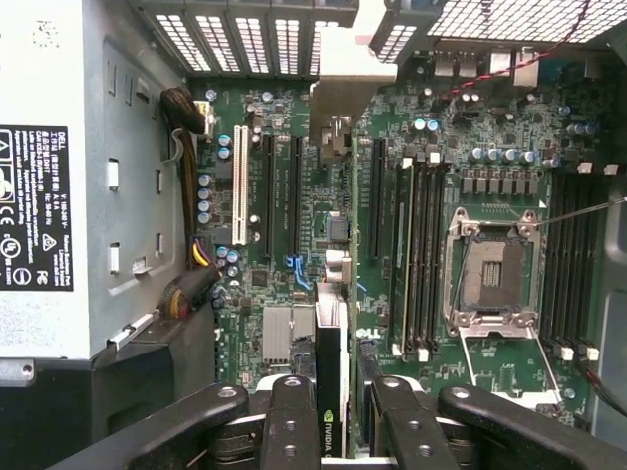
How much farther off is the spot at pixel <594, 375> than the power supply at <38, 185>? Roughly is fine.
Approximately 6 in

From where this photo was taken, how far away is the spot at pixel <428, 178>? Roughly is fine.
Approximately 12 in

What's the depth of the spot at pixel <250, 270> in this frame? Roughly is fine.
Approximately 12 in

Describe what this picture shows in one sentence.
A robot gripper holds an NVIDIA card over the green motherboard inside an open desktop computer case.

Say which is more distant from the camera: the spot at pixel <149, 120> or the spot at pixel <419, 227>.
The spot at pixel <419, 227>

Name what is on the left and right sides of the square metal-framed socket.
Rows of long dark memory slots

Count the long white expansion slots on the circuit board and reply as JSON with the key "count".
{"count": 1}

